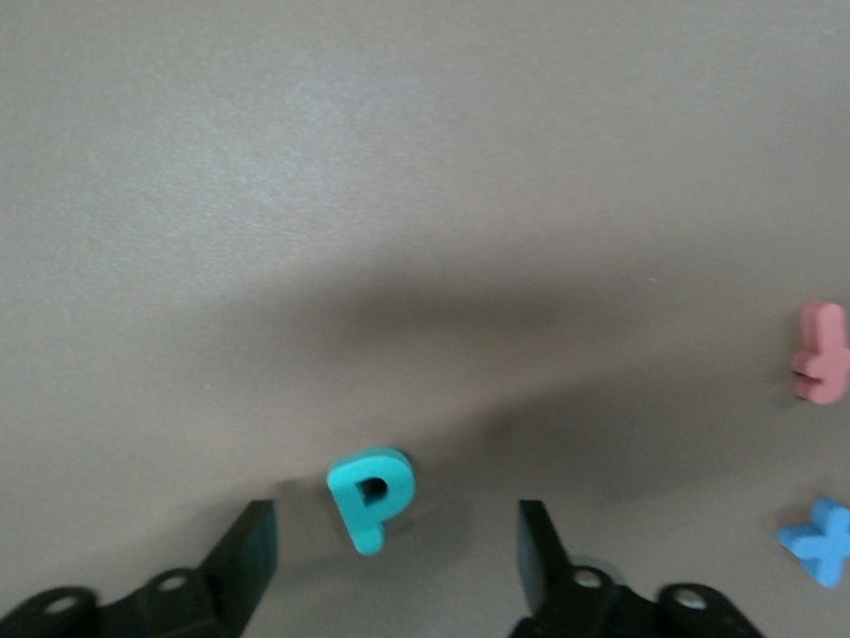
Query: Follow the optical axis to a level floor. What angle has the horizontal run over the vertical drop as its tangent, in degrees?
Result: 9
